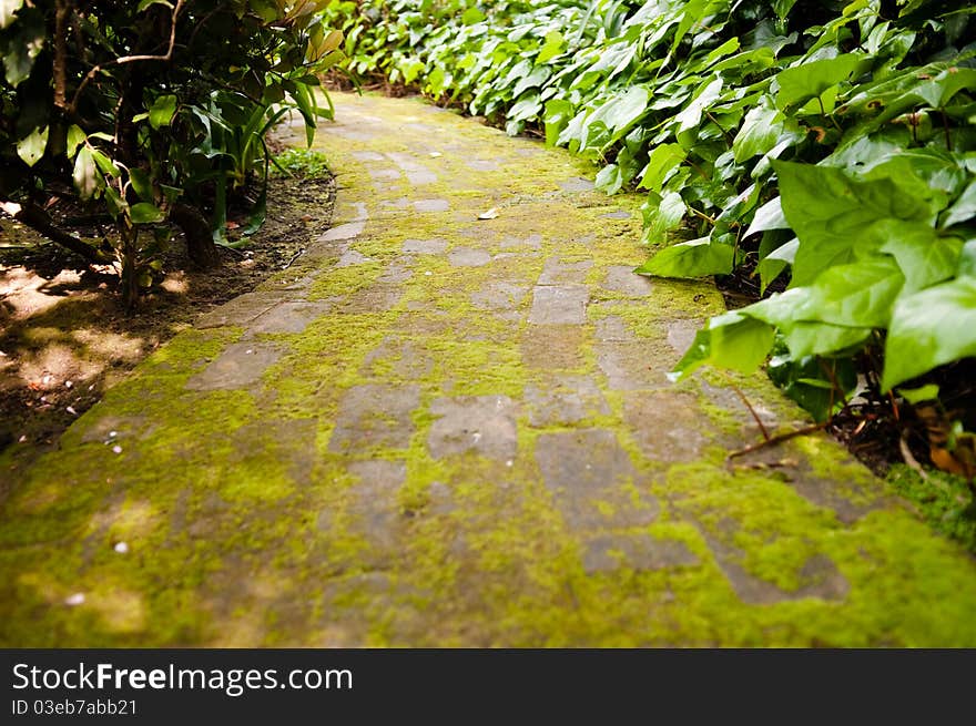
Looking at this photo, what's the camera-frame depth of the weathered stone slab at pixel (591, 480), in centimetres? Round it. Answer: 91cm.
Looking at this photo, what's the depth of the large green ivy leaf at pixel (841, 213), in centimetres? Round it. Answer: 91cm.
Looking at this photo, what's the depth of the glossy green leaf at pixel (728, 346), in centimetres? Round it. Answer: 93cm.
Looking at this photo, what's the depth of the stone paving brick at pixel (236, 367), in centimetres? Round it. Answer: 114cm.
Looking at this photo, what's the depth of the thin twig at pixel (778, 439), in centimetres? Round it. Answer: 95cm.
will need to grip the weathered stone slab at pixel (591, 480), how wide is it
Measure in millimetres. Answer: 88mm.
